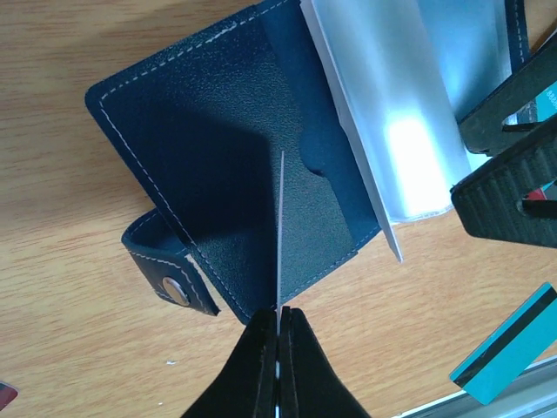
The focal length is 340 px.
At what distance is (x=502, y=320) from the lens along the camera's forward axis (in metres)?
0.209

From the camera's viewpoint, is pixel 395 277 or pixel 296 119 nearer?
pixel 296 119

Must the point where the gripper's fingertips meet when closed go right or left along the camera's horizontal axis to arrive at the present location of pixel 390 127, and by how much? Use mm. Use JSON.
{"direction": "right", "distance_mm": 42}

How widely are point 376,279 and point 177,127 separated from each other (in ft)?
0.393

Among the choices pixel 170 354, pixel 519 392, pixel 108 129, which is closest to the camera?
pixel 108 129

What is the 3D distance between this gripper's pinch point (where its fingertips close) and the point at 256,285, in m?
0.029

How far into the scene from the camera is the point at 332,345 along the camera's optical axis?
179mm

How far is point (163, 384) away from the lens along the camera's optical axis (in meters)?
0.160

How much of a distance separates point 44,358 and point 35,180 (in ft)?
0.252

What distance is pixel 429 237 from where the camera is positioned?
16.9cm

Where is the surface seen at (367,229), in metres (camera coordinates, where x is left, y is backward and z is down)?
(-0.040, -0.149, 0.010)

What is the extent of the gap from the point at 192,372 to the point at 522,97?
180 millimetres

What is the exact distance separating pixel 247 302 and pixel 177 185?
48 millimetres

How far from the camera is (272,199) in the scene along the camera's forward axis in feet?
0.393

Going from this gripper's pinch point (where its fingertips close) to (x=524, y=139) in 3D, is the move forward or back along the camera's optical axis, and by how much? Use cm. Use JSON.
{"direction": "back", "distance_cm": 1.7}

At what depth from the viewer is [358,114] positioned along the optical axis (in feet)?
0.404

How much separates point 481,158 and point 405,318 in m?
0.093

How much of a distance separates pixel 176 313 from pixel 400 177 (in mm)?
110

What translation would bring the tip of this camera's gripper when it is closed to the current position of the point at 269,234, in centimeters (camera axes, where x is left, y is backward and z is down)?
(0.3, -2.6, -2.4)

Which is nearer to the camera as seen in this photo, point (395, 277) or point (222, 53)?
point (222, 53)

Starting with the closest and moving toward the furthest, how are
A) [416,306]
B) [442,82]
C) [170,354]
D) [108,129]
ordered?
[108,129]
[442,82]
[170,354]
[416,306]

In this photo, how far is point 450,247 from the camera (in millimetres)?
175

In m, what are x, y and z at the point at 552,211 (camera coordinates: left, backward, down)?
(-0.067, -0.082, 0.001)

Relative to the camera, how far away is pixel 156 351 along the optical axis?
15.2cm

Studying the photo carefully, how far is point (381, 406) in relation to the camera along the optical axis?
0.682ft

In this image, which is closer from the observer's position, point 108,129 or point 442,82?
point 108,129

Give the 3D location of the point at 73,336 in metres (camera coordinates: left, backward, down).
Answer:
(0.083, -0.139, 0.054)
